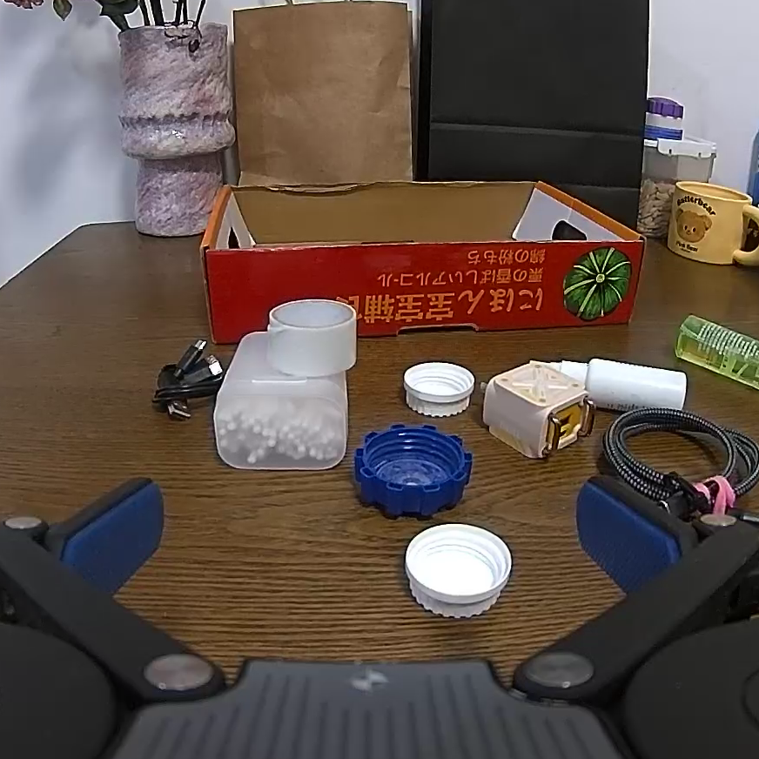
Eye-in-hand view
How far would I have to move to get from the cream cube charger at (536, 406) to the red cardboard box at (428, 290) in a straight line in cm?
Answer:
About 15.9 cm.
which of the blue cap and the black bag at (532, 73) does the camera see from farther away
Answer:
The black bag.
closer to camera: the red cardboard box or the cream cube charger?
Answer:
The cream cube charger.
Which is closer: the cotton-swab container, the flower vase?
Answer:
The cotton-swab container.
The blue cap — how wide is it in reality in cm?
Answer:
About 5.4 cm.
